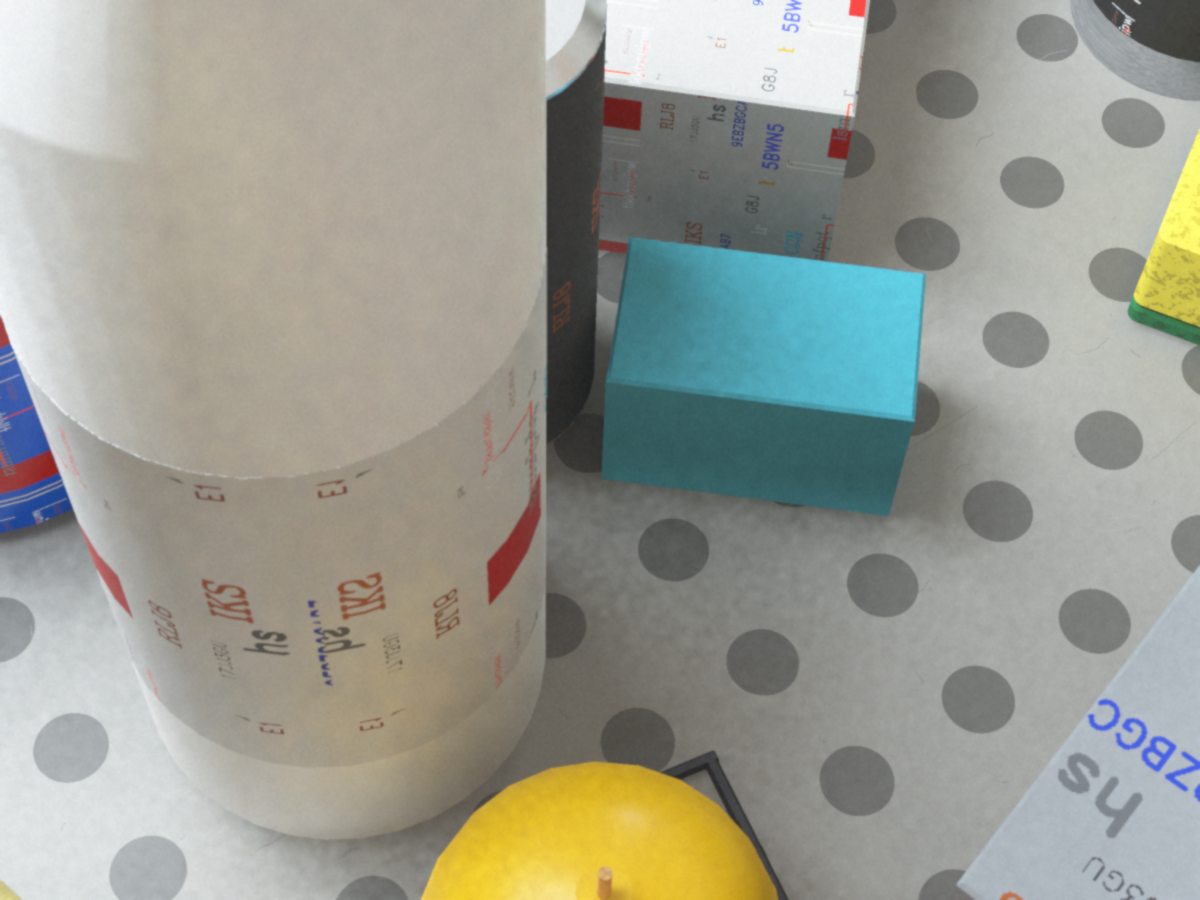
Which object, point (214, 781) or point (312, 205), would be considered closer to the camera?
point (312, 205)

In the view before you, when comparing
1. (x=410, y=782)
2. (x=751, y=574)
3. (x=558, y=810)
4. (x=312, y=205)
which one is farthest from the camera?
(x=751, y=574)

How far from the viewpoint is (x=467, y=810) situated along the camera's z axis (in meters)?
0.48

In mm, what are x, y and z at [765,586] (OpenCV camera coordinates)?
(37, 31, 507)

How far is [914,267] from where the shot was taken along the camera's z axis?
0.55 m

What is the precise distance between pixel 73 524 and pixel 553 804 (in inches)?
6.04

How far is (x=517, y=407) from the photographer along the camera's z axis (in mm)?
371

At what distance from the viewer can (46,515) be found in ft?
1.65

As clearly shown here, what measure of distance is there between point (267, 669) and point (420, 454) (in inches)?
2.80

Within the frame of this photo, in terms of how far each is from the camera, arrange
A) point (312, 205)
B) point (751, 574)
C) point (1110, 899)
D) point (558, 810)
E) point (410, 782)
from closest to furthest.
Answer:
point (312, 205) → point (1110, 899) → point (558, 810) → point (410, 782) → point (751, 574)

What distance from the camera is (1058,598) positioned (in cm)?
50.7

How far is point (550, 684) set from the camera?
0.49 meters

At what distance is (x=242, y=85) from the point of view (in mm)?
270

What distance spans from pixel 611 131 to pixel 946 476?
111 mm

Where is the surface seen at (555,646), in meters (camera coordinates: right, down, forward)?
(-0.010, 0.043, 0.499)

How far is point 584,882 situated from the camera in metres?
0.40

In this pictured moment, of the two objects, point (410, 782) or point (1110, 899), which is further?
point (410, 782)

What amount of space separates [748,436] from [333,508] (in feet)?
0.53

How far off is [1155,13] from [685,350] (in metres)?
0.16

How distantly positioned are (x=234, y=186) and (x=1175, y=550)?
29.9 centimetres

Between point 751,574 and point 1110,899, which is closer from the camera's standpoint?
point 1110,899

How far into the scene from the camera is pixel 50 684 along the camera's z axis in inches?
19.35

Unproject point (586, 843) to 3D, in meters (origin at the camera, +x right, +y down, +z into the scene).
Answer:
(-0.002, 0.071, 0.409)
